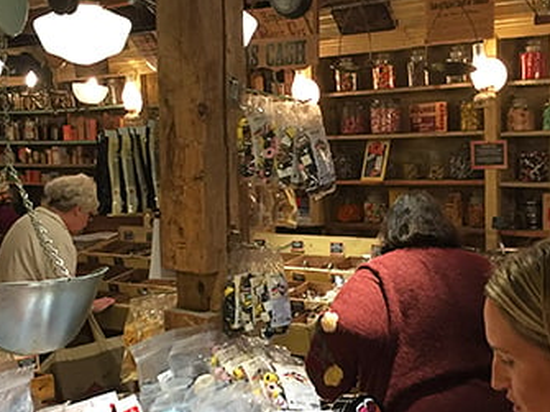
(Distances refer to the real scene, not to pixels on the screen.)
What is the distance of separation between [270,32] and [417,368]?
13.4 feet

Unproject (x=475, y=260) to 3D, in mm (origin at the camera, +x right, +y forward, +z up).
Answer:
(613, 2896, -167)

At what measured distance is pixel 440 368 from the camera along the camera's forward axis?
2.66 m

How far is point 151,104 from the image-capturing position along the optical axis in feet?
31.2

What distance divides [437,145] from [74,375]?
4.62m

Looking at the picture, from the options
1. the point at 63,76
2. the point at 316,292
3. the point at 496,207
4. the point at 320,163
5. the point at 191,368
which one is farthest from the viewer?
the point at 63,76

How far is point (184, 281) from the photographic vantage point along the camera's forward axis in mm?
2994

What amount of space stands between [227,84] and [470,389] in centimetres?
116

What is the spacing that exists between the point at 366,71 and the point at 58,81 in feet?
13.4

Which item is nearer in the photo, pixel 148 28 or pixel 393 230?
pixel 393 230

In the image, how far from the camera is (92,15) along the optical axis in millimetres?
3253

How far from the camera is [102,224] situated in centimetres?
967

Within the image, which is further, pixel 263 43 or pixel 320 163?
pixel 263 43

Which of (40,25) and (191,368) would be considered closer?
(191,368)

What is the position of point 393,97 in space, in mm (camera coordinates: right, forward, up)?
(1045, 8460, 954)

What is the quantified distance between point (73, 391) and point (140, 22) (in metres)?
4.07

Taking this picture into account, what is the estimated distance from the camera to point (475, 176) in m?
7.73

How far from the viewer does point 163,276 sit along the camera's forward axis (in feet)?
10.5

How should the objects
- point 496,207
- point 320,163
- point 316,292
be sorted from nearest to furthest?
1. point 320,163
2. point 316,292
3. point 496,207

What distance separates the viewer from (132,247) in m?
7.28

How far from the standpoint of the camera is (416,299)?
2719 millimetres

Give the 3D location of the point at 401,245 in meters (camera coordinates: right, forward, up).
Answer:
(0.39, 2.93, -0.12)

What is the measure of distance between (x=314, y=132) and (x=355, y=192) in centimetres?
551
